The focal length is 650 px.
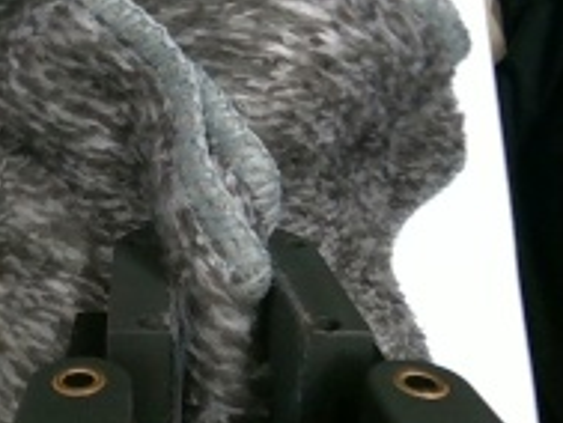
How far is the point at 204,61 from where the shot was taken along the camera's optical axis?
0.11 metres

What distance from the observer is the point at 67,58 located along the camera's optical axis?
3.80 inches

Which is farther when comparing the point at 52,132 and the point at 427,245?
the point at 427,245

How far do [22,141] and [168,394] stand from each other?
5.8 centimetres

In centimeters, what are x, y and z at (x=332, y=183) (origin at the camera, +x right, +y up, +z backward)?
(0.9, 0.5, -12.6)

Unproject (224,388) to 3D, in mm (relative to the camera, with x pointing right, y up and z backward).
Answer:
(-8, -24, -85)

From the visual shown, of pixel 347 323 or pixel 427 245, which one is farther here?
pixel 427 245

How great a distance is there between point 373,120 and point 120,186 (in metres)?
0.05

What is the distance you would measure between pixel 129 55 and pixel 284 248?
37 mm

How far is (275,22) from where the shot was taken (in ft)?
0.36

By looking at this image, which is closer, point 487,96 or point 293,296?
point 293,296

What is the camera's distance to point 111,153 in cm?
9.9

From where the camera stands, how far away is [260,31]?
0.357ft

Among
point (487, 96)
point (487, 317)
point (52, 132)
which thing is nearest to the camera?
point (52, 132)

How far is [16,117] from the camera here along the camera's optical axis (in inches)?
4.11

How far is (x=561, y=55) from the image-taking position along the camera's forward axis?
0.32 metres

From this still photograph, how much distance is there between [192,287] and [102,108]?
0.105 feet

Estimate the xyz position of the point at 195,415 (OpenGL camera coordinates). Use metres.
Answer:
(-0.012, -0.027, -0.085)

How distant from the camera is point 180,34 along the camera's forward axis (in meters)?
0.11

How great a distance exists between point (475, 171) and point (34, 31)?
126 millimetres

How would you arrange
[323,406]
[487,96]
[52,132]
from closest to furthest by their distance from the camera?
[323,406]
[52,132]
[487,96]

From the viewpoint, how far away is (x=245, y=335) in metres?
0.09
